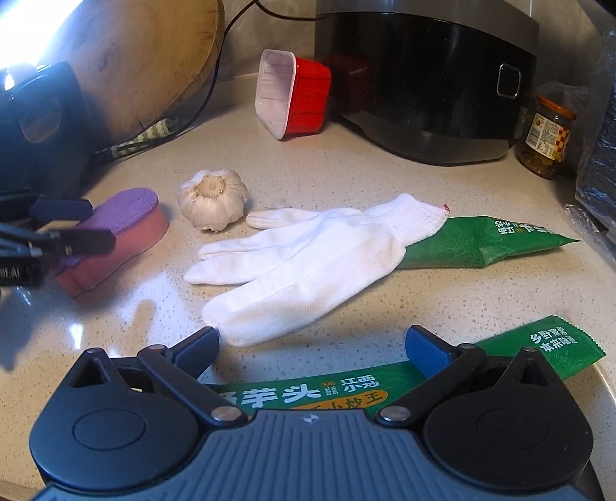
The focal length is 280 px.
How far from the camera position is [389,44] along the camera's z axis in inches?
9.18

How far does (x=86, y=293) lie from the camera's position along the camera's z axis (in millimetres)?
173

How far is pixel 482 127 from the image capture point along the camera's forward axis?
255 millimetres

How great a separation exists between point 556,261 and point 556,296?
0.049m

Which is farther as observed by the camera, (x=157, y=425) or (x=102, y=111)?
(x=102, y=111)

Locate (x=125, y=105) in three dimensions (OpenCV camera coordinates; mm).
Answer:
(-276, -240, 321)

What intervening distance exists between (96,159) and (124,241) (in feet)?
0.879

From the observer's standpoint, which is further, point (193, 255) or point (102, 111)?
point (102, 111)

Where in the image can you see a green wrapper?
(308,389)

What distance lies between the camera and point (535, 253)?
0.664ft

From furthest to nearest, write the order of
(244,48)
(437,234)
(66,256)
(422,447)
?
1. (244,48)
2. (437,234)
3. (66,256)
4. (422,447)

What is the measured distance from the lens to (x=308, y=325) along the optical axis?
6.32 inches

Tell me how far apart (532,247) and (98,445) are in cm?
26.6

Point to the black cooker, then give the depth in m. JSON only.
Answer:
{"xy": [424, 77], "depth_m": 0.235}

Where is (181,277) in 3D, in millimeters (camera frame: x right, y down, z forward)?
(-87, 8, 183)

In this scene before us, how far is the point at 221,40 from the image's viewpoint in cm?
31.9

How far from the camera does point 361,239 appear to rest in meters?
0.154

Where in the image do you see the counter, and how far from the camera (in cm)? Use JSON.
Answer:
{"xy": [347, 162], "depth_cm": 29.5}

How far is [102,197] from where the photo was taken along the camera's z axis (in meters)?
0.276

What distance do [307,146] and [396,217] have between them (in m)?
0.196
